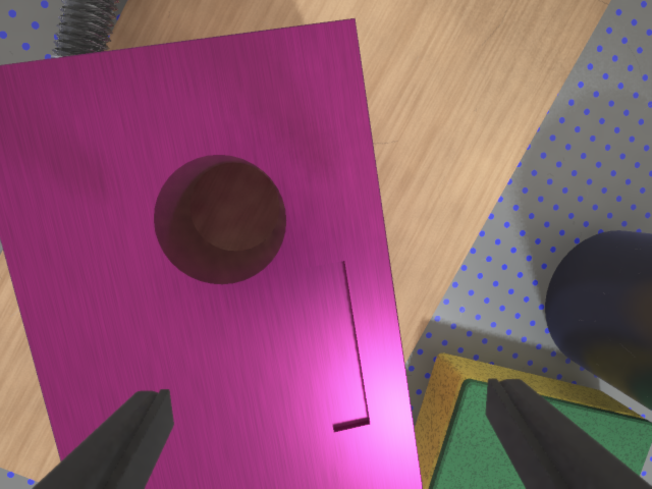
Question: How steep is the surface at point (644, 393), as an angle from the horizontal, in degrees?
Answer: 89

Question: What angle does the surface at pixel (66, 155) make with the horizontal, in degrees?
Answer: 0

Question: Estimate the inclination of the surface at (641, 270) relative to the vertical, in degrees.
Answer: 1

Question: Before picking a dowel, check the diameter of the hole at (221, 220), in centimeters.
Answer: 4

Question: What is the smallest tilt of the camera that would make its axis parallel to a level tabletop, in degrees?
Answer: 79

